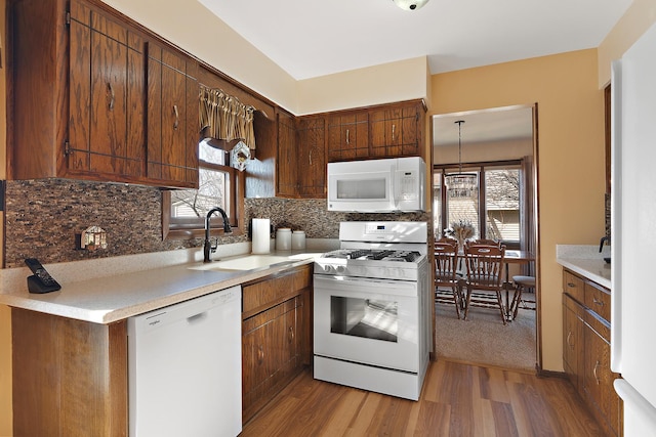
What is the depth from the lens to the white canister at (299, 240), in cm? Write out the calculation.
Opposite edges: (298, 230), (298, 250)
Physical span across the view ~ 19.4 cm
Span in the image = 250 - 230 = 20 px
Focal length ~ 340 px
Distance = focal length * physical span / span in the image = 340 * 19.4 / 20 = 329.8 cm
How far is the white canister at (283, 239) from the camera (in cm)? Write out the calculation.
Opposite edges: (283, 227), (283, 251)
Physical span across the view ~ 22.0 cm
Span in the image = 251 - 227 = 24 px
Distance = focal length * physical span / span in the image = 340 * 22.0 / 24 = 311.7 cm
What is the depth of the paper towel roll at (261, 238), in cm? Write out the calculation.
Opposite edges: (261, 217), (261, 254)
Physical span across the view ~ 31.2 cm
Span in the image = 254 - 217 = 37 px
Distance = focal length * physical span / span in the image = 340 * 31.2 / 37 = 286.7 cm
